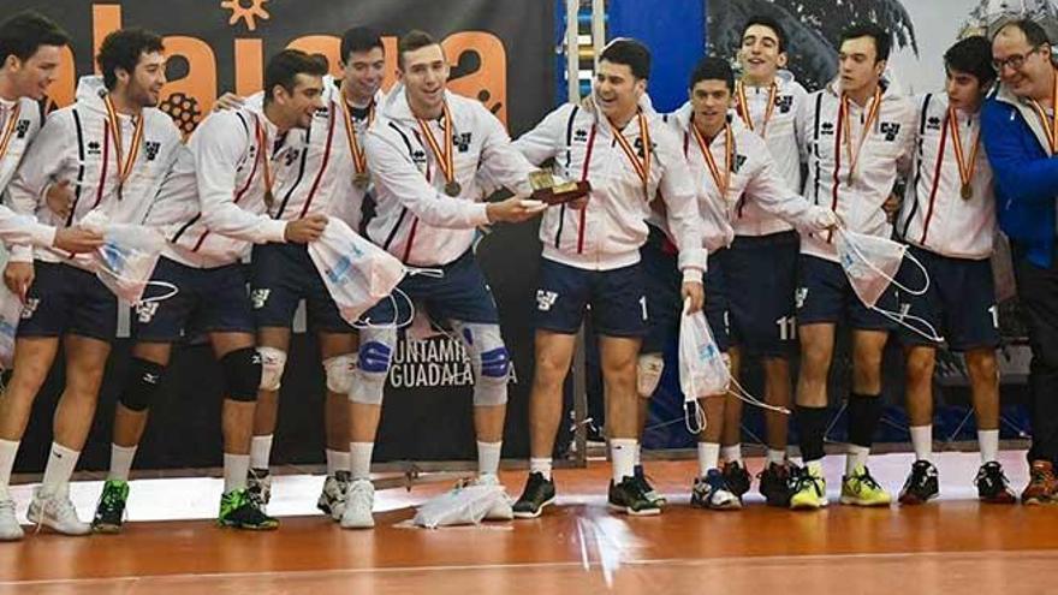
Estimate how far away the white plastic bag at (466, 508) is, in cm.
1340.2
